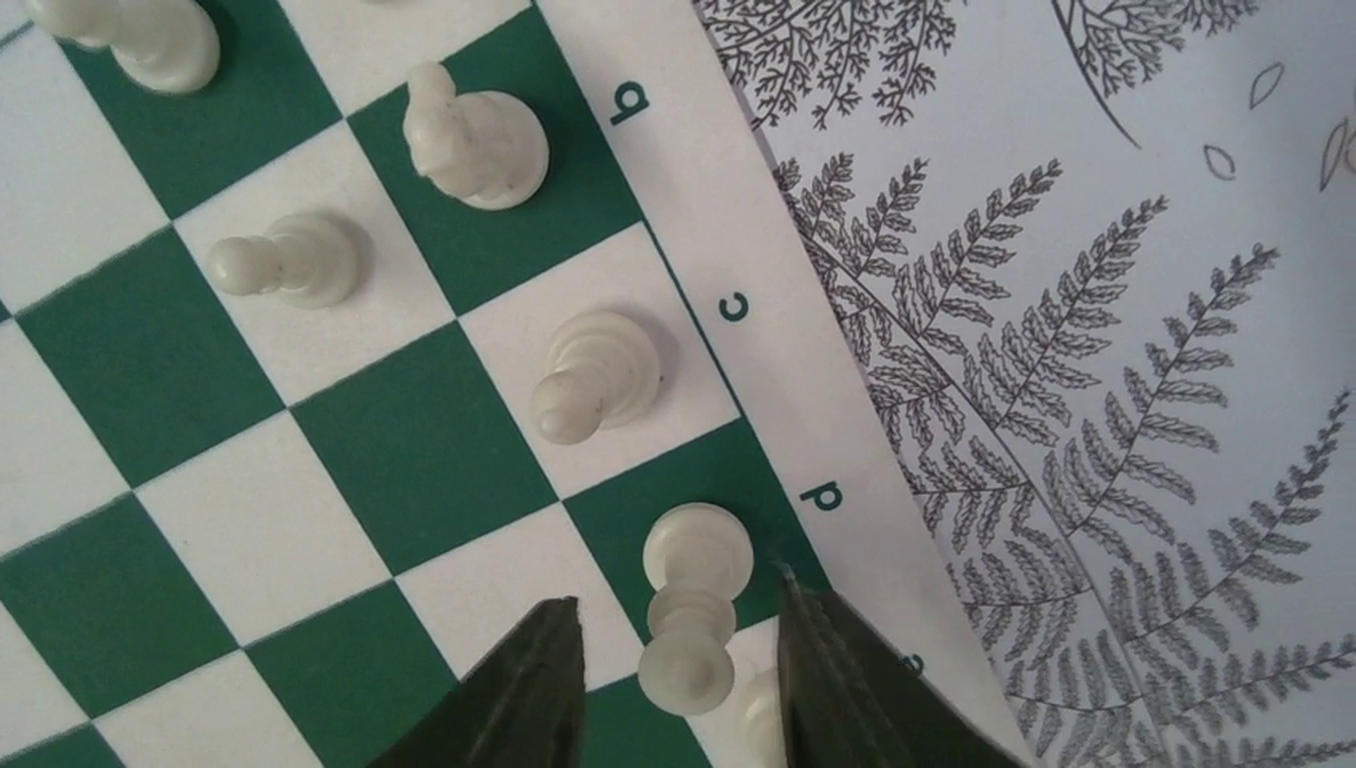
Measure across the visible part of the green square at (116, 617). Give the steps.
Actual size ≈ 3.6 cm
Endpoints: (57, 533), (162, 684)
Size in pixels = √((162 - 57)² + (684 - 533)²) = 184 px
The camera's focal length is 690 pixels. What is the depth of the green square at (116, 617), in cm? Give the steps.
Distance from the camera = focal length · actual size / size in pixels = 690 · 3.6 / 184 = 13.5 cm
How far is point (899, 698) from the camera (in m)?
0.06
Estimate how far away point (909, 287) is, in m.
0.11
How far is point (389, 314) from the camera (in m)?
0.12
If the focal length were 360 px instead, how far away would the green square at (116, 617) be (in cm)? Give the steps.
Distance from the camera = focal length · actual size / size in pixels = 360 · 3.6 / 184 = 7.0 cm
